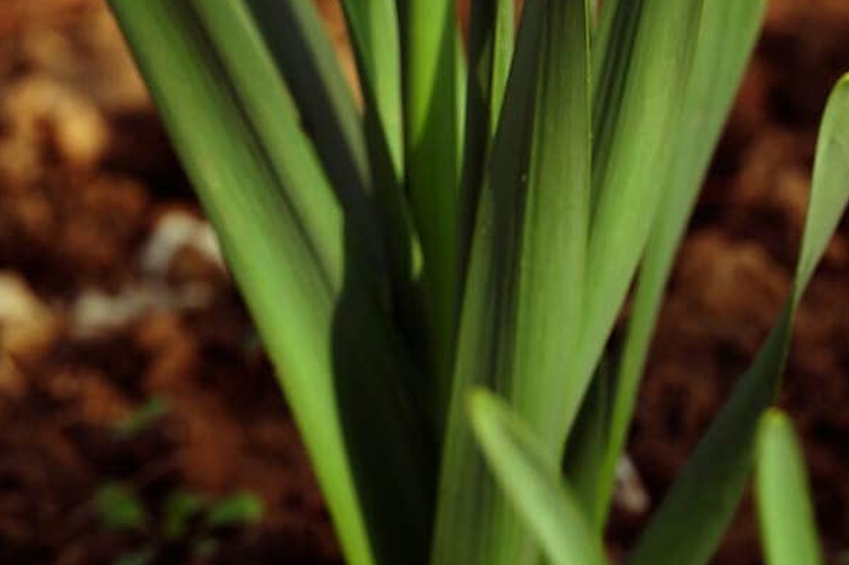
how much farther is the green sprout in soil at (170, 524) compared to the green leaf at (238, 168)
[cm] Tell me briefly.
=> Approximately 16.2cm.
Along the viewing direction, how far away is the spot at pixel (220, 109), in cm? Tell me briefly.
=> About 61.0cm.
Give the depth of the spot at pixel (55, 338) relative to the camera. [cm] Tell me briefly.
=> Approximately 89.3cm.
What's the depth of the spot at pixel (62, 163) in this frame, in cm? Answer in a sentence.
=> That's 98.4cm.
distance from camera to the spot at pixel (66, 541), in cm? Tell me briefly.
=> 78.7cm.
